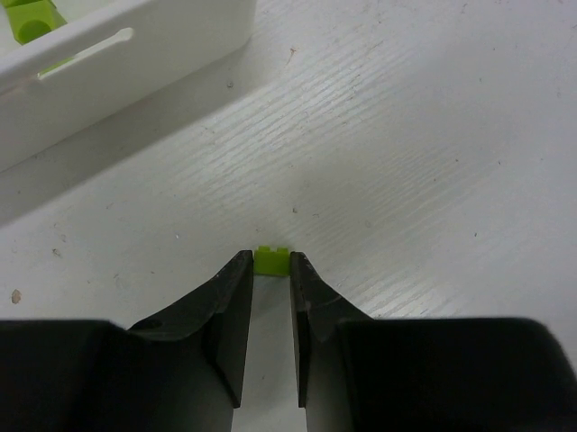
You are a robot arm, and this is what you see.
[request] What's the straight distance from the point at 341,31 over to the point at 143,124, in inches? A rough figure will do.
[reply] 4 in
[request] What's the depth of the point at 134,70 in this frame, in inches? A rough figure will do.
[reply] 5 in
[request] For this photo, is the point at 71,166 or the point at 165,44 closer to the camera?
[reply] the point at 165,44
[request] What is the Euclidean distance between the point at 165,44 and the point at 317,186, in inches? A rough figure will do.
[reply] 3 in
[request] Estimate the true distance between the point at 71,166 and the point at 134,70. In inches, please. A rough figure will do.
[reply] 2 in
[request] what depth is the point at 108,150 at
In inches, please. A rough figure will do.
[reply] 6 in
[request] Depth to the point at 143,124, please. In inches, please. A rough figure will do.
[reply] 6 in
